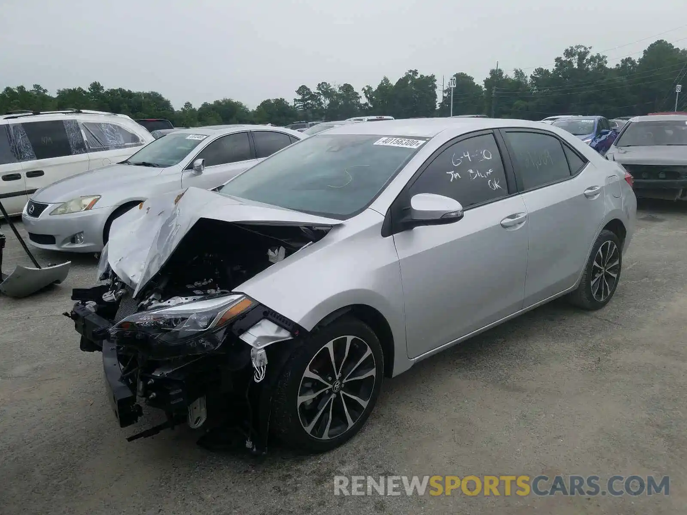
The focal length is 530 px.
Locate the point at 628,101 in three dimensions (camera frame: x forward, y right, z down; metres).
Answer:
(65.62, 35.16, -19.18)

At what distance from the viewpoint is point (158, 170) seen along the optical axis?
655 cm

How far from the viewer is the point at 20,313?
190 inches

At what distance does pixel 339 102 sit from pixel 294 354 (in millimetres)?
45972

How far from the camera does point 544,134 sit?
162 inches

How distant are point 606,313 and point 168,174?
5022 millimetres

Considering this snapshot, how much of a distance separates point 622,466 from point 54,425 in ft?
10.1

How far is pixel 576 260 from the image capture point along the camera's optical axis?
4.08 meters

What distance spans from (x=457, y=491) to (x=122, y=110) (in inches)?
1515

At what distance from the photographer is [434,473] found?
2609mm

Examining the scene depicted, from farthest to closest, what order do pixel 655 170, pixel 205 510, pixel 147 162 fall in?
pixel 655 170 > pixel 147 162 > pixel 205 510

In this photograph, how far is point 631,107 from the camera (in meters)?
65.1

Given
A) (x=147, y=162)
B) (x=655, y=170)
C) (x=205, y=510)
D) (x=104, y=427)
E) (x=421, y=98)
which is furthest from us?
(x=421, y=98)

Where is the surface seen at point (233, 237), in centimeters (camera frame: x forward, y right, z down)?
(291, -60, -11)

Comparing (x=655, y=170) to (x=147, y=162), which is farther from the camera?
(x=655, y=170)

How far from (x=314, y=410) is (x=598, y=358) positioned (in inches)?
89.0

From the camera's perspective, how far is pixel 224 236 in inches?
113

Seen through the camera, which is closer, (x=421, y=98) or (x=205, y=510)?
(x=205, y=510)

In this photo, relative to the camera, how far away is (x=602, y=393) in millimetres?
3312

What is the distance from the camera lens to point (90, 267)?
6.24 m

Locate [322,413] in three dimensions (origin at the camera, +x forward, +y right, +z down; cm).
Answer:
(267, -10, 78)

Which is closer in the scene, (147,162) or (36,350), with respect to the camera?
(36,350)

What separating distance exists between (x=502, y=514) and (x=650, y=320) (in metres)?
2.85
